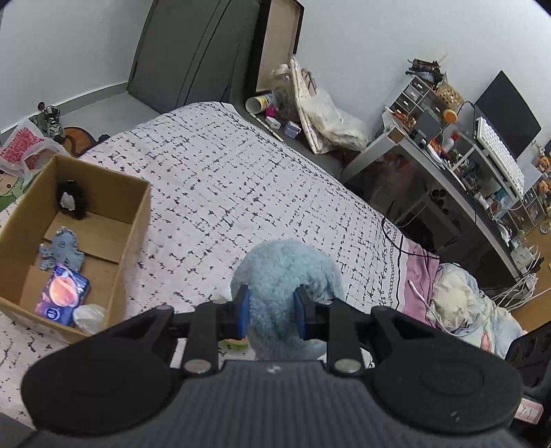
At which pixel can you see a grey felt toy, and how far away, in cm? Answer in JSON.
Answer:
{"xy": [62, 252], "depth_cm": 24.3}

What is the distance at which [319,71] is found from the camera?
3.121ft

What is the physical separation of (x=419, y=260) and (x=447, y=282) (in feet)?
0.366

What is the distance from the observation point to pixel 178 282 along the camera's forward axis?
325 millimetres

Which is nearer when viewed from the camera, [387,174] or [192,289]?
[192,289]

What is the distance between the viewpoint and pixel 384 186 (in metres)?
0.970

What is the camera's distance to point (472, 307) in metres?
0.519

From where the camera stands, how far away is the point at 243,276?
0.146m

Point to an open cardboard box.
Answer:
[134, 221]

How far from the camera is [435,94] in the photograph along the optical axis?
711mm

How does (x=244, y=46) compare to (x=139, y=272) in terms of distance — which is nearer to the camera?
(x=139, y=272)

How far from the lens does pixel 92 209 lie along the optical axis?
1.007ft

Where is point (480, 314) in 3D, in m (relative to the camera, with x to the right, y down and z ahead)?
(0.581, 0.237, 0.514)

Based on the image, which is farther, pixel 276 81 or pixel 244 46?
pixel 276 81

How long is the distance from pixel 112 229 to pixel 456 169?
1037mm

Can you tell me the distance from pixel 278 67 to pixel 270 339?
94.9 cm

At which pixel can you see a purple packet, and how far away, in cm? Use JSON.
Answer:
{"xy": [62, 293], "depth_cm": 21.3}

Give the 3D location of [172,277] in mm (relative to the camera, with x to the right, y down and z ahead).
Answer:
(-137, 64, 326)

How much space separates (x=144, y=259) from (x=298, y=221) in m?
0.304

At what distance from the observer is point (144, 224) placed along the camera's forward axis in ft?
0.978

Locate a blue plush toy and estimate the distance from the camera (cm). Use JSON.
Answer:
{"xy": [286, 269], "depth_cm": 14.4}

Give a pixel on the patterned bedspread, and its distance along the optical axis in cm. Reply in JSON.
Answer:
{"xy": [241, 179], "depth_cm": 51.9}
